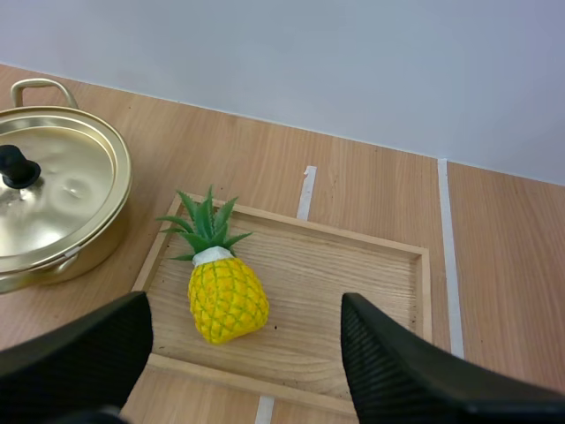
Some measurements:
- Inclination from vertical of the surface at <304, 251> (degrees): 89
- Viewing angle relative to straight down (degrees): 32
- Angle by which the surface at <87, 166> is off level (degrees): 9
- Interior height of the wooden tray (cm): 1.6
